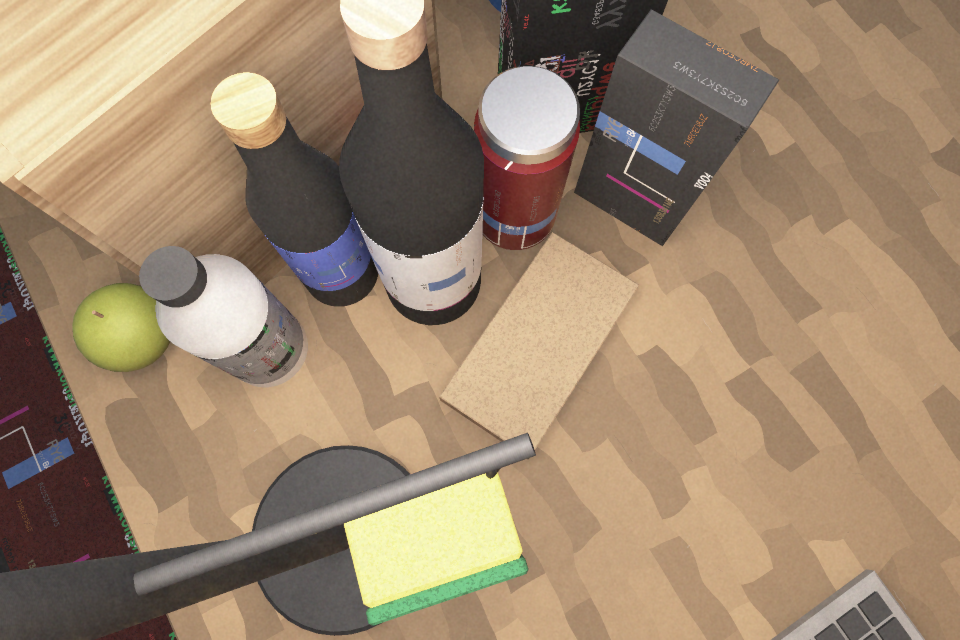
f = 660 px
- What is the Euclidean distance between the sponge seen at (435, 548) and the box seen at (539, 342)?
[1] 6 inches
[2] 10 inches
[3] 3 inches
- 2
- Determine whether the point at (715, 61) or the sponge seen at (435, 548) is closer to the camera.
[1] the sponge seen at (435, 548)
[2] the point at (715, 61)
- 1
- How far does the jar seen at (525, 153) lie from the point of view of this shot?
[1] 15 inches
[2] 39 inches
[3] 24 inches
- 1
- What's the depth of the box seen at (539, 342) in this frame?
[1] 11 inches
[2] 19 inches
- 2
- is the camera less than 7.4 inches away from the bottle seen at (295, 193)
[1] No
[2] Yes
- 1
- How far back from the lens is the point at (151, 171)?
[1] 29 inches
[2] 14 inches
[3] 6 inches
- 2
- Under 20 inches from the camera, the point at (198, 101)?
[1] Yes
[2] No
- 1
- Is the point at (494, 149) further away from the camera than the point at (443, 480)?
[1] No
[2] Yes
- 2
